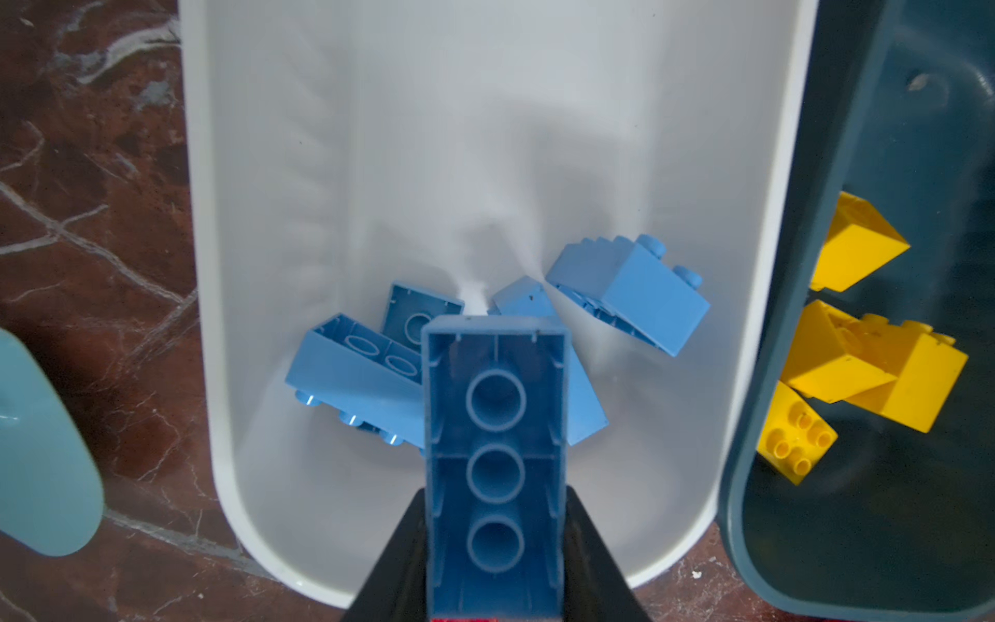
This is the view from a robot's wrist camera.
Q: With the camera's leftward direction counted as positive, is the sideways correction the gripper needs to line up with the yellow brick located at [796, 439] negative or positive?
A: negative
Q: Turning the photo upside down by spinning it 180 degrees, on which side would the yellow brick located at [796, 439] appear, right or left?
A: left
